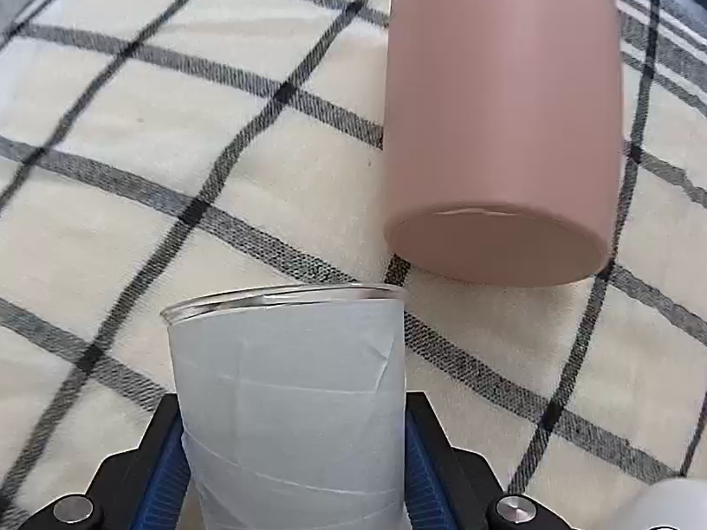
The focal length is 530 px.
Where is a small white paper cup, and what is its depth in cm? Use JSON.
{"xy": [287, 378], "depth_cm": 9.1}
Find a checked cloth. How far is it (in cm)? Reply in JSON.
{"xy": [171, 128], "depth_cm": 16.5}
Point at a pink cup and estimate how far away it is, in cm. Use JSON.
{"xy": [503, 66], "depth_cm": 10.6}
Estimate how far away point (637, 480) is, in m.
0.130
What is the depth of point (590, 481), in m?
0.131
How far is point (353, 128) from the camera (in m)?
0.166
